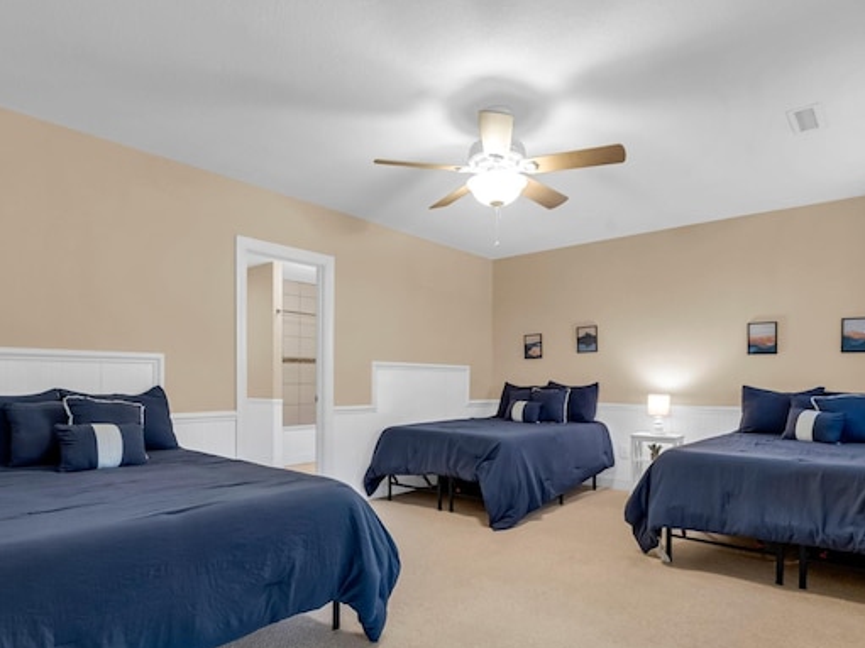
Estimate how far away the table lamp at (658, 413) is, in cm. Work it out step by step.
Opposite edges: (658, 393), (658, 433)
Real size ≈ 36.9 cm
Apparent size = 433 - 393 = 40 px
Focal length ≈ 550 px
Distance = focal length · real size / apparent size = 550 · 36.9 / 40 = 507.4 cm
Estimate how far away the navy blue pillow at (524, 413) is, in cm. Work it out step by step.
Opposite edges: (508, 412), (540, 412)
Real size ≈ 31.1 cm
Apparent size = 540 - 508 = 32 px
Distance = focal length · real size / apparent size = 550 · 31.1 / 32 = 534.5 cm
